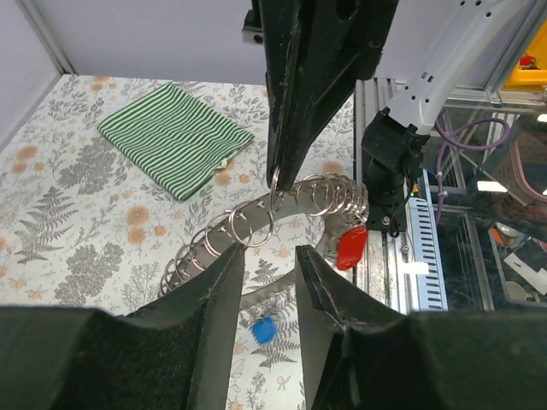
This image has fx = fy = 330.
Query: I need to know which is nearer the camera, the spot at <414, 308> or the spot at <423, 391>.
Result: The spot at <423, 391>.
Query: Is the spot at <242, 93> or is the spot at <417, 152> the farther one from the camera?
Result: The spot at <242, 93>.
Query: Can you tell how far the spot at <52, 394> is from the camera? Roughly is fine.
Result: 29 millimetres.
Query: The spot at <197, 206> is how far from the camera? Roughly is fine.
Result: 579 millimetres.
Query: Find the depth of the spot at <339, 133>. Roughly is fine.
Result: 672 millimetres.
